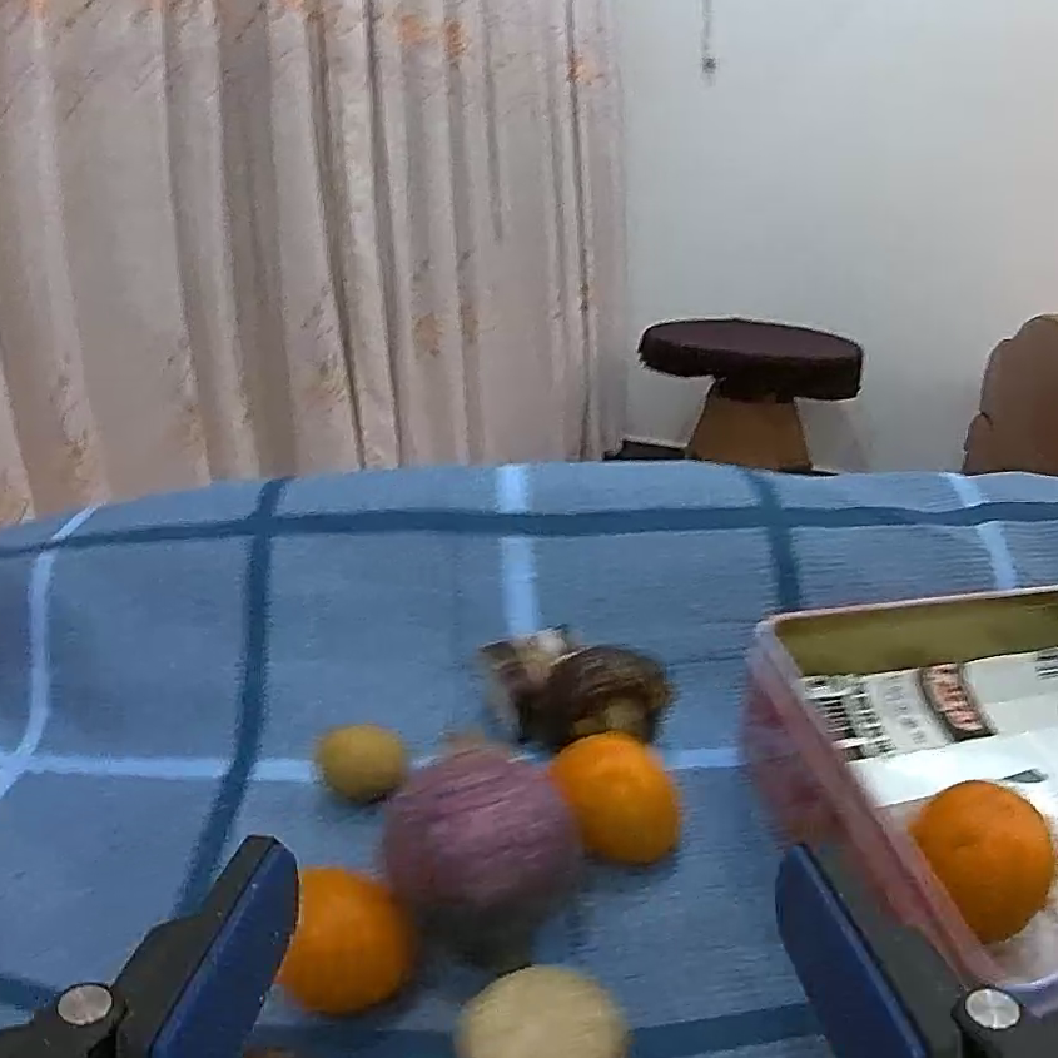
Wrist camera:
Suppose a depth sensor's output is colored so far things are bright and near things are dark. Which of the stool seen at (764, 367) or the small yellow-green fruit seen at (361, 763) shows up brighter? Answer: the stool
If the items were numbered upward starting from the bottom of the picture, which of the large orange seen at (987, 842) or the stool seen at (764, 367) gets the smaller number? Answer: the large orange
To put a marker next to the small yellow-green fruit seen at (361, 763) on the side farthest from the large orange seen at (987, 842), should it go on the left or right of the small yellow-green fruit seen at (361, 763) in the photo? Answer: left
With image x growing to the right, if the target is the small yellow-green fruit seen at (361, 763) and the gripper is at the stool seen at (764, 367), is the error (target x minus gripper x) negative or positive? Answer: negative
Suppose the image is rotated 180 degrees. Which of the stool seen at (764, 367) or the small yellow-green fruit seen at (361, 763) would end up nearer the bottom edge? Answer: the stool
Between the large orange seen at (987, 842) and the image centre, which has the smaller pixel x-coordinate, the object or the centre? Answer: the centre
